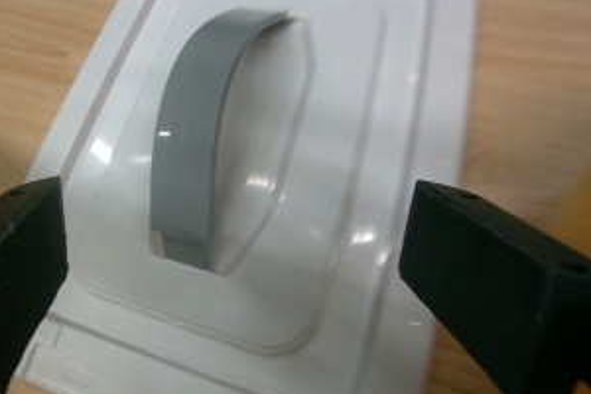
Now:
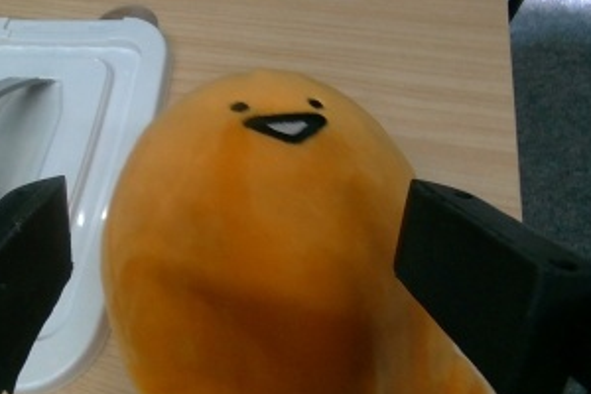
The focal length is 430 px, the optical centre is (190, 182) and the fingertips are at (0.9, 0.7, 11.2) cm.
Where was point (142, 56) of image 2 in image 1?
out of view
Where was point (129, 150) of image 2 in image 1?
[430, 140]
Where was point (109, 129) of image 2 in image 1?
[387, 99]
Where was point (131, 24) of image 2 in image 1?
out of view
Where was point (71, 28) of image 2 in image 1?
out of view
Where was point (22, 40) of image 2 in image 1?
out of view
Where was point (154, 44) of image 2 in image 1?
out of view
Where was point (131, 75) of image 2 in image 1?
[413, 22]
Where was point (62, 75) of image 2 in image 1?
[308, 13]
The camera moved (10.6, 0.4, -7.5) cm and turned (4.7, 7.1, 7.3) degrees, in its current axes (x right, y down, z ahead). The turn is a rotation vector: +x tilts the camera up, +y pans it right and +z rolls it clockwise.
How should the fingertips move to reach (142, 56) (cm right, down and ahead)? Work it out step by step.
Match in image 1: out of view, so can't triangulate
Depth by eye ≈ 28.3 cm
Right of the camera = (x - centre x) · depth / focal length = (142 - 190) · 28.3 / 430 = -3.2 cm
Down from the camera = (y - centre y) · depth / focal length = (56 - 182) · 28.3 / 430 = -8.3 cm
Offset = (right, down, depth) - fingertips = (-3.2, -8.3, 28.3) - (0.9, 0.7, 11.2) = (-4.1, -9.0, 17.1) cm
Would the fingertips close on that exact spot? no
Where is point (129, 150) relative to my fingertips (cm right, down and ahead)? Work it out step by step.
Match in image 1: (430, 140)
Lens distortion: small
With the camera's turn undone = (430, 140) rotated by (-4.7, -7.1, -7.3) degrees = (359, 152)
Shift in x = 359 - 129 = 230 px
Pixels from centre = 359 - 190 = 169 px
Depth = (focal length · move right - pixels from centre · move ahead) / shift = (430 · 10.6 - 169 · (-7.5)) / 230 = (4558 - (-1267.5)) / 230 = 5825.5 / 230 = 25.3 cm
Right of the camera = (x - centre x) · depth / focal length = (129 - 190) · 25.3 / 430 = -3.6 cm
Down from the camera = (y - centre y) · depth / focal length = (150 - 182) · 25.3 / 430 = -1.9 cm
Offset = (right, down, depth) - fingertips = (-3.6, -1.9, 25.3) - (0.9, 0.7, 11.2) = (-4.5, -2.6, 14.1) cm
Would the fingertips close on that exact spot? no
